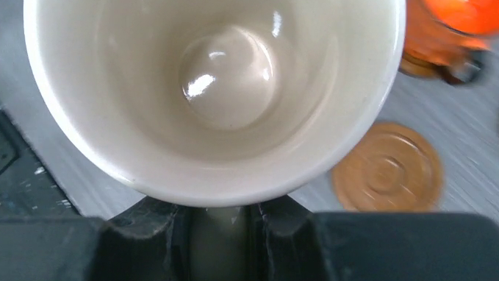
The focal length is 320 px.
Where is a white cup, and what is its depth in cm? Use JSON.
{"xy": [214, 50], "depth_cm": 14.4}
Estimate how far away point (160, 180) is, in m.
0.078
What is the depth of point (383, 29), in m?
0.076
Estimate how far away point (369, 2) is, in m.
0.081
